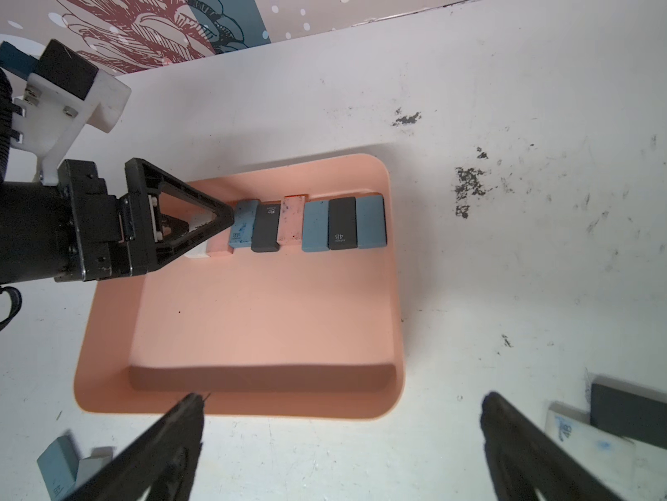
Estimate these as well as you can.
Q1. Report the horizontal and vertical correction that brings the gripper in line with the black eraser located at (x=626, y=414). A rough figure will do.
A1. 18 centimetres to the right and 8 centimetres down

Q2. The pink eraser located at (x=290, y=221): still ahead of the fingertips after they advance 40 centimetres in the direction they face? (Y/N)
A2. N

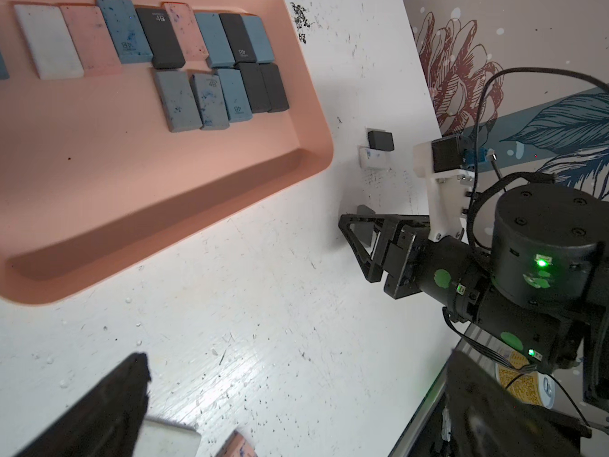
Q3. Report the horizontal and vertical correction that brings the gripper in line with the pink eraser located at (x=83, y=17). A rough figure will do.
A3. 15 centimetres to the left and 9 centimetres up

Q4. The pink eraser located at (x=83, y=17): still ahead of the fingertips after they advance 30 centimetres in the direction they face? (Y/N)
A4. N

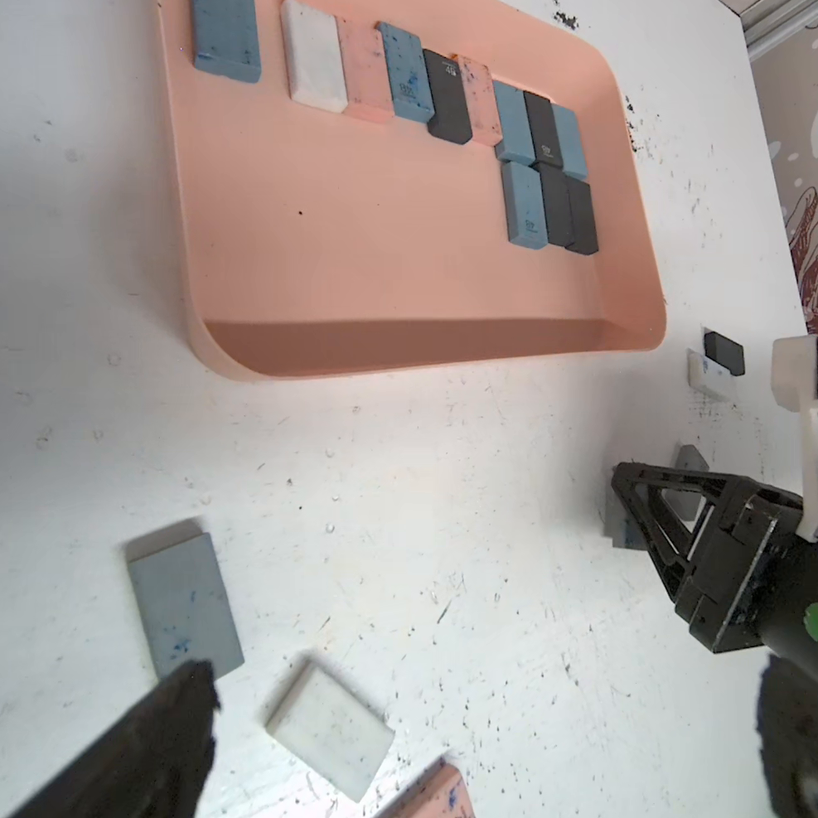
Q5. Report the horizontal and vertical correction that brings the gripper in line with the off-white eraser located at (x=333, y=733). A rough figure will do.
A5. 6 centimetres to the left and 12 centimetres down

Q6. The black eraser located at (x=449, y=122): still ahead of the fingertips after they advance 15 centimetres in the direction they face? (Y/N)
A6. Y

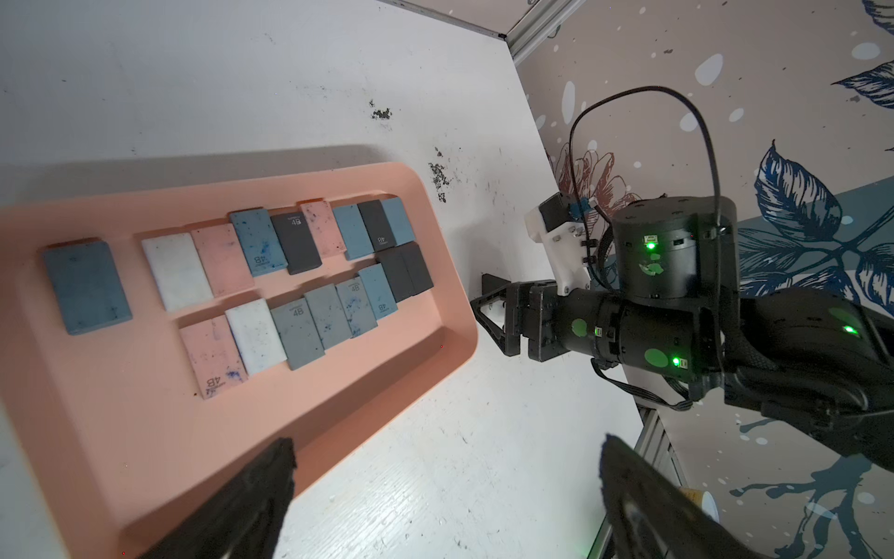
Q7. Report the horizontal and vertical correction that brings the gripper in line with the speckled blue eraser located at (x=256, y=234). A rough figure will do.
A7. 14 centimetres to the left and 1 centimetre up

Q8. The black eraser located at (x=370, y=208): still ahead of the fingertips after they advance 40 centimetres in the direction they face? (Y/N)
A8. N

